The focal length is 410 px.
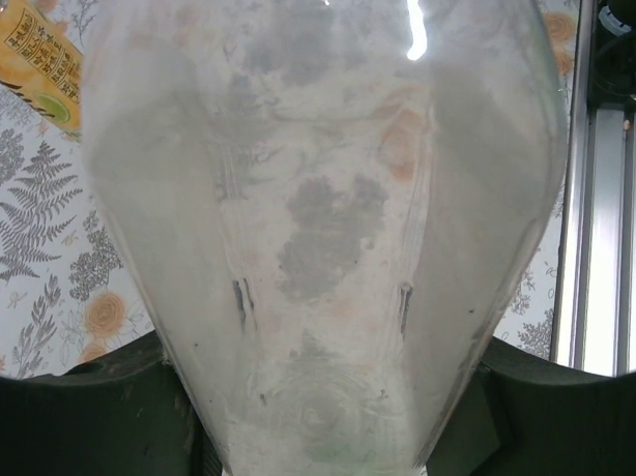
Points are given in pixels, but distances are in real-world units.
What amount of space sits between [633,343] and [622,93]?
212mm

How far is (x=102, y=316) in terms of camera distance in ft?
1.233

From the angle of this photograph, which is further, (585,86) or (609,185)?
(585,86)

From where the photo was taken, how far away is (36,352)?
14.76 inches

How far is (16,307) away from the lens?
0.393m

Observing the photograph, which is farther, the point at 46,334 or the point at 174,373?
the point at 46,334

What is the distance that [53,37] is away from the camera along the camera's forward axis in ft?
0.987

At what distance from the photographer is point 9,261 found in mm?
411

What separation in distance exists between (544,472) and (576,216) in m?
0.336

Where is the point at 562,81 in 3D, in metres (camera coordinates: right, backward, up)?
(0.227, -0.374, 0.146)

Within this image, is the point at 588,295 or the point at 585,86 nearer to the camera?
the point at 588,295

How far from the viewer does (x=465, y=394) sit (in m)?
0.080

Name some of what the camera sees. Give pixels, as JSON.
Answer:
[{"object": "clear bottle", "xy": [322, 251]}]

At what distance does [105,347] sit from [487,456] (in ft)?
1.228

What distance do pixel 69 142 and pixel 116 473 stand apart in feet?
1.567

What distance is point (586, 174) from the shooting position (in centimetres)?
34.4

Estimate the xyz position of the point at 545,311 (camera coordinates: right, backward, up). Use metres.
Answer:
(0.179, -0.316, -0.058)

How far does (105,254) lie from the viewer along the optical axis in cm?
39.5
